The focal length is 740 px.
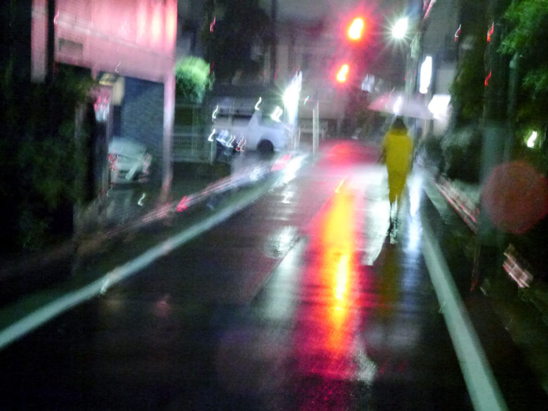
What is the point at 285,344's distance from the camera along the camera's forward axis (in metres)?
6.56

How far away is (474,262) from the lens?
964cm

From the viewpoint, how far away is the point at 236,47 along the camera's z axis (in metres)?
48.1

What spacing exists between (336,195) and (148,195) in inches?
192

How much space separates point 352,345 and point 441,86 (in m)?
37.5

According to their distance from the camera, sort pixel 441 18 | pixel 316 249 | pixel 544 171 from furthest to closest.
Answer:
pixel 441 18, pixel 316 249, pixel 544 171

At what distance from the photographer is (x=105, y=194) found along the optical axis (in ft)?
43.5

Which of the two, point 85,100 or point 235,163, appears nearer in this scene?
point 85,100

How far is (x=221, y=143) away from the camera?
3091 centimetres

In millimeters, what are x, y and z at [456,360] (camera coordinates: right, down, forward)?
(1542, 1304, 6253)

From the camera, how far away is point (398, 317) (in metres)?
7.65

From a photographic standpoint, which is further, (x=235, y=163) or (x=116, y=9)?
(x=235, y=163)

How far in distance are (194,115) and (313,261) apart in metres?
17.7

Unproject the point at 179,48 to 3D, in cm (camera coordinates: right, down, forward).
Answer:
(-556, -922, 4370)

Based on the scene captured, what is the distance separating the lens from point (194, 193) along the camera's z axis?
18047 mm

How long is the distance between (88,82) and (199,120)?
16097mm

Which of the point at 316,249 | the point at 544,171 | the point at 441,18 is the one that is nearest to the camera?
the point at 544,171

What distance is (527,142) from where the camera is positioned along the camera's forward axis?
1773 centimetres

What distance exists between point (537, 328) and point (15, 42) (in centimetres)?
834

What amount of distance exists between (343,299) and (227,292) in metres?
1.32

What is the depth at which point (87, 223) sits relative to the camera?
1226 centimetres

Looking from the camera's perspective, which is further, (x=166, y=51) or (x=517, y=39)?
(x=166, y=51)

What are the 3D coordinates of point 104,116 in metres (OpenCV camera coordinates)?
(-2.86, -1.49, 12.55)
